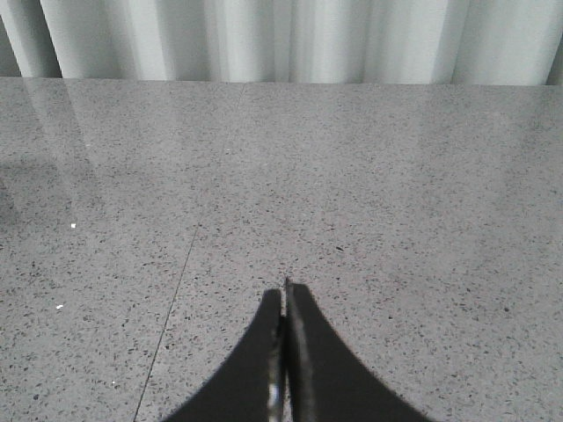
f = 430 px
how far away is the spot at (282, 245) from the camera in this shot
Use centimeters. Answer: Maybe 36.2 cm.
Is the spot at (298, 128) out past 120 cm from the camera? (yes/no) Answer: No.
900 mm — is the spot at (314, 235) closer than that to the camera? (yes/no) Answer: Yes.
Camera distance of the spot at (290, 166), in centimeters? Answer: Around 46.0 cm.
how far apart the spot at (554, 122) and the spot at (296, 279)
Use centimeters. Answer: I get 41.7 cm.
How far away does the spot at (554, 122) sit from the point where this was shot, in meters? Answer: I'd estimate 0.538 m.
